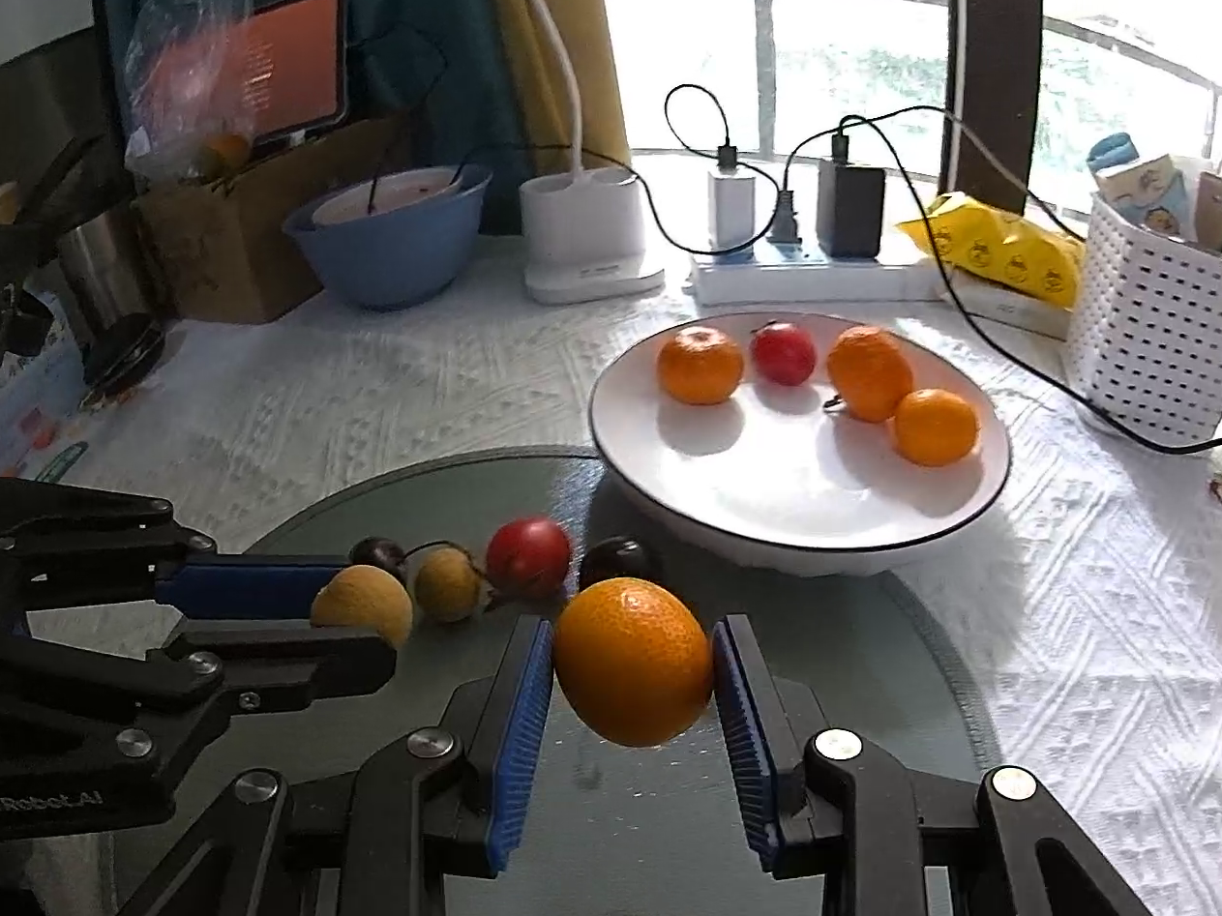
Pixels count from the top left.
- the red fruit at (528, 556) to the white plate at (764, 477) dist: 10 cm
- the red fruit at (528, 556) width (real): 3 cm
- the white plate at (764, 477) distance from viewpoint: 24 cm
